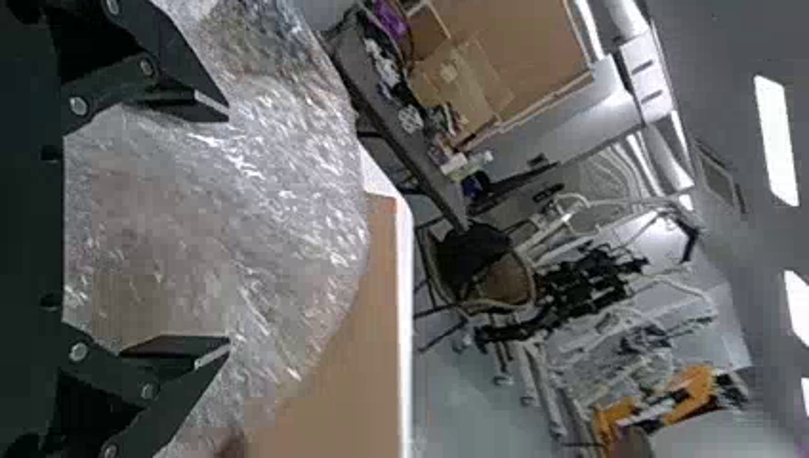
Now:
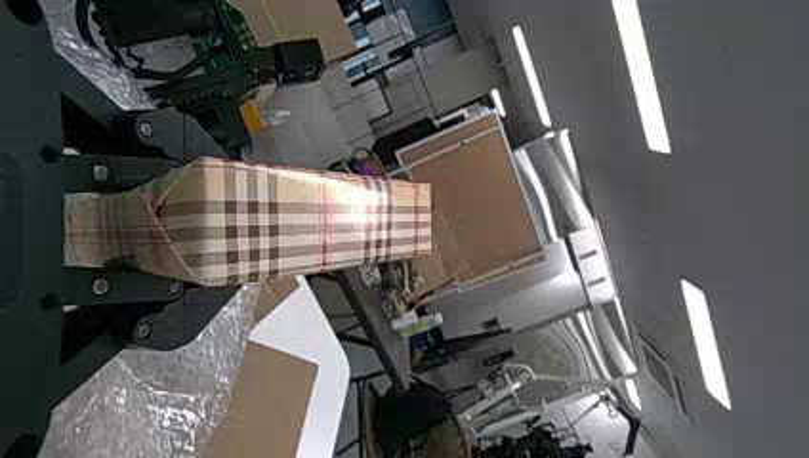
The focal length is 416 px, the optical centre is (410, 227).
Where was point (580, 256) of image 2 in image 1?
[634, 70]
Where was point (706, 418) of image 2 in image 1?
[768, 219]
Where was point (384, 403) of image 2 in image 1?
[445, 246]
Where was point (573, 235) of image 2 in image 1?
[624, 47]
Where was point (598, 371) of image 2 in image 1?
[650, 191]
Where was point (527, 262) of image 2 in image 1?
[573, 87]
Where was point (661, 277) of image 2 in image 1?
[729, 76]
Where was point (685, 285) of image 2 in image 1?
[760, 82]
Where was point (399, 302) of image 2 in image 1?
[445, 146]
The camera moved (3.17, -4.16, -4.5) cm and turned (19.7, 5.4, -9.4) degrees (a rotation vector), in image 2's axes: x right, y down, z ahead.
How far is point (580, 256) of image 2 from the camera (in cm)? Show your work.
In image 1: (634, 70)
Lens distortion: small
With the camera's turn undone = (634, 70) rotated by (-19.7, -5.4, 9.4) degrees = (585, 254)
Shift in x = 585 - 580 = 5 px, too small to triangulate
Estimated depth ≈ 475.0 cm
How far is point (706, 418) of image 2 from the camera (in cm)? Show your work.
In image 1: (768, 219)
Lens distortion: small
With the camera's turn undone = (768, 219) rotated by (-19.7, -5.4, 9.4) degrees = (713, 419)
Shift in x = 713 - 706 = 7 px, too small to triangulate
Estimated depth ≈ 386.3 cm
